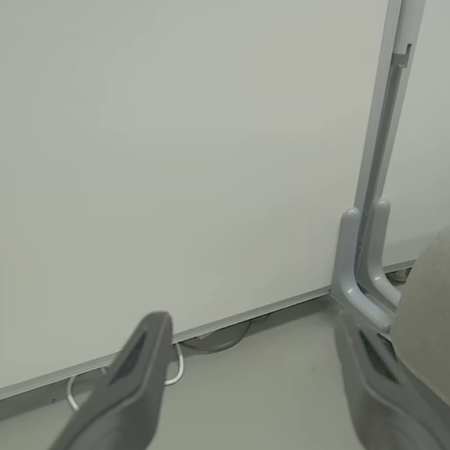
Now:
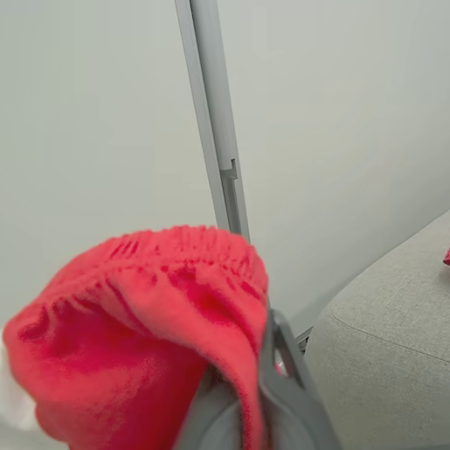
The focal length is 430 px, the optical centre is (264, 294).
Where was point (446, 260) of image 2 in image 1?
out of view
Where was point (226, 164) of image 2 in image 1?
[401, 48]
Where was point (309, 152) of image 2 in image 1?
out of view
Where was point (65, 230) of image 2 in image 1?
[238, 57]
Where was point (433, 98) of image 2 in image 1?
out of view
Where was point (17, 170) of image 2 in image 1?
out of view
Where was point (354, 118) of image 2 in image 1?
out of view
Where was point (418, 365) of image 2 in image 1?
out of view
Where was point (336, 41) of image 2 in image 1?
out of view
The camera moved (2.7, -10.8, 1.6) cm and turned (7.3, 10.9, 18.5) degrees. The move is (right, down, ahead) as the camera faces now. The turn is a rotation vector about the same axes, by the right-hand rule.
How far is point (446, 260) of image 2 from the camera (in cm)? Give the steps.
Match in image 1: out of view, so can't triangulate
Estimated depth: about 52.3 cm
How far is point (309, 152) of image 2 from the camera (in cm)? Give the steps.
Match in image 1: out of view, so can't triangulate
Estimated depth: about 83.7 cm
